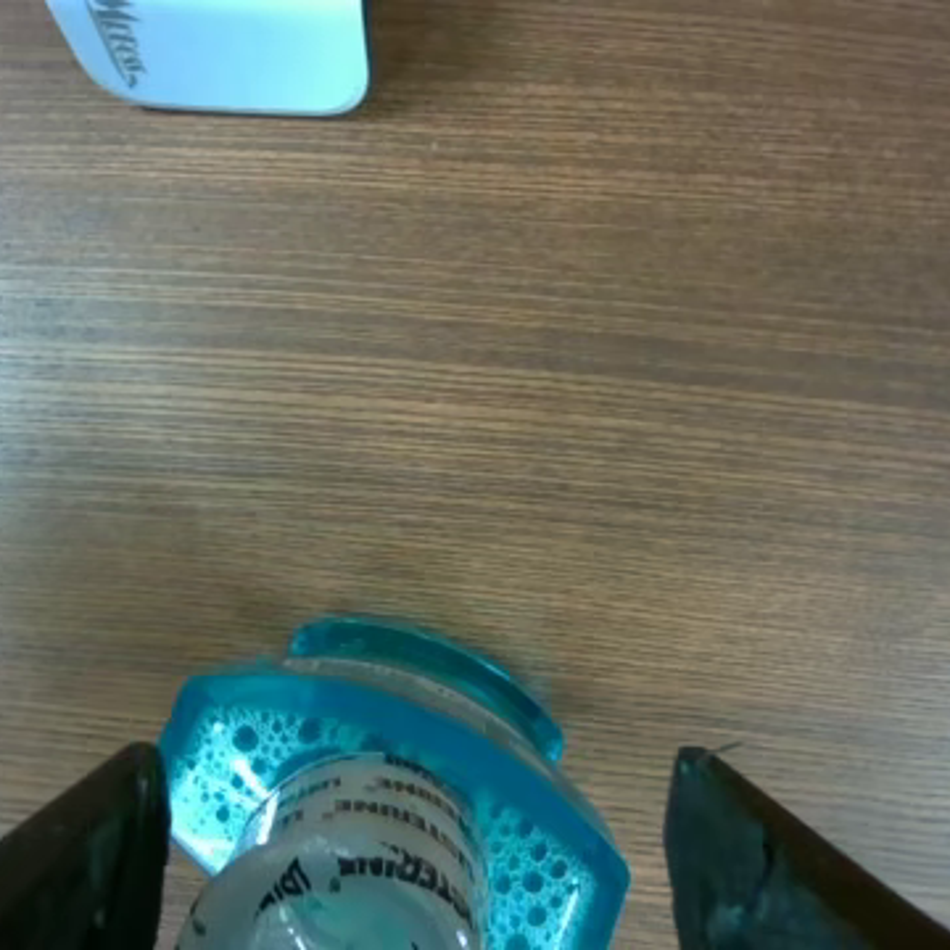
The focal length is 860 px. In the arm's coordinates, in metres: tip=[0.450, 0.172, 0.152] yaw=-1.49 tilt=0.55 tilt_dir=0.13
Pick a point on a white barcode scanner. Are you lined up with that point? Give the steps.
White barcode scanner: pixel (262, 56)
Spot straight below the gripper: (422, 735)
Offset right in the image ≈ -0.048 m
Offset up in the image ≈ 0.170 m
Image right, in the arm's axes = (cos(yaw), sin(yaw)) = (cos(-1.49), sin(-1.49)) = (0.081, -0.997)
Image up, in the arm's axes = (-sin(yaw), cos(yaw)) = (0.997, 0.081)
Move = offset right · image right + offset up · image up = -0.048 · (0.081, -0.997) + 0.170 · (0.997, 0.081) = (0.166, 0.062) m
Target = tip + move = (0.450, 0.172) + (0.166, 0.062) = (0.616, 0.234) m
Length of the move = √(0.166² + 0.062²) = 0.177 m
Lined up (within 0.02 m)? 0.177 ≥ 0.02, so no
